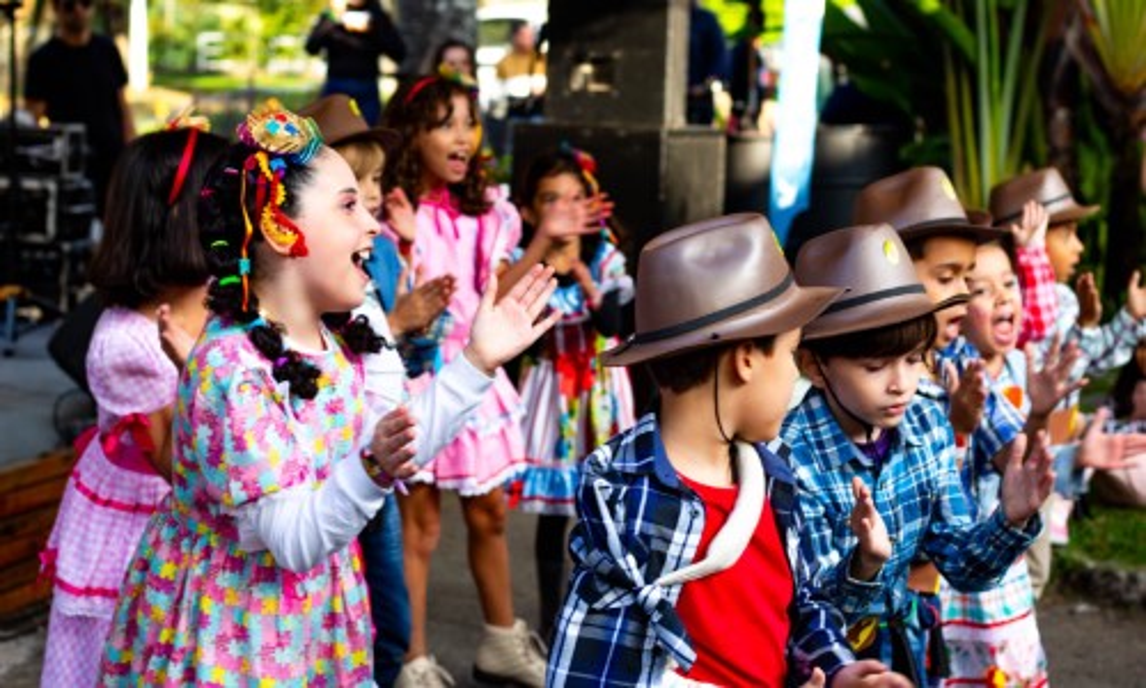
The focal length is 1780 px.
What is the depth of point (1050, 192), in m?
6.434
